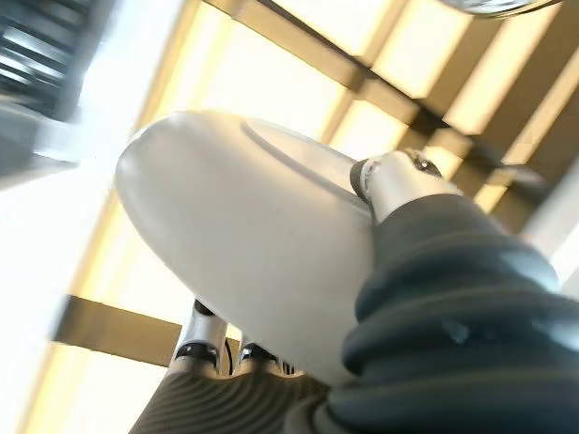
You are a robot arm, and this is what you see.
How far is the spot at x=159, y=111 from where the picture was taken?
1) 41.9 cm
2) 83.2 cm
1)

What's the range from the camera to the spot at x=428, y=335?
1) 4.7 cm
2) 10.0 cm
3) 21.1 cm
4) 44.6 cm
1)

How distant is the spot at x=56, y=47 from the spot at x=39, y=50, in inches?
0.5 in

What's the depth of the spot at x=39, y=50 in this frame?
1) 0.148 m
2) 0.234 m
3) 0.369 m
2)

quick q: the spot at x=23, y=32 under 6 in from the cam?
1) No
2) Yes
1)

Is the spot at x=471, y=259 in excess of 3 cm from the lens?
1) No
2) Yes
2)

